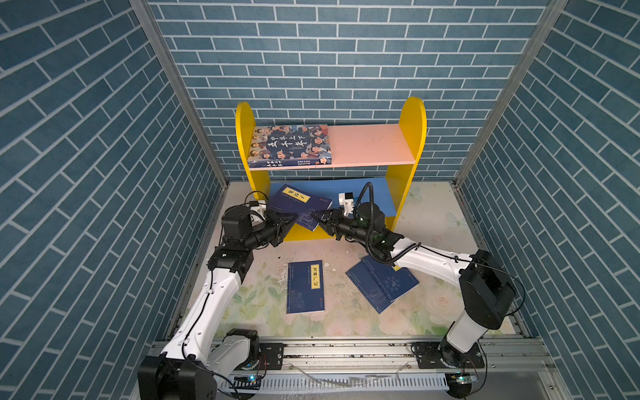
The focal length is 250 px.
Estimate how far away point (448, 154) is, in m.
1.163
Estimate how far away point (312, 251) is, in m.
0.995
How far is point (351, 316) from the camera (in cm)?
83.1
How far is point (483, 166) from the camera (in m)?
1.090
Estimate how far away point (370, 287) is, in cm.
88.9
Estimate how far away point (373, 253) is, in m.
0.647
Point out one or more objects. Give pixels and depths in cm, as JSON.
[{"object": "navy book", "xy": [305, 294], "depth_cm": 86.8}, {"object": "colourful illustrated history book", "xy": [271, 146], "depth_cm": 73.2}, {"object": "navy book under", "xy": [360, 274], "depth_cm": 92.1}]
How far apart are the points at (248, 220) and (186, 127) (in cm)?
63.9
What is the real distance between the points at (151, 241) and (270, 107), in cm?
63.7
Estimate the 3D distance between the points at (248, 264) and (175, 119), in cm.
67.7
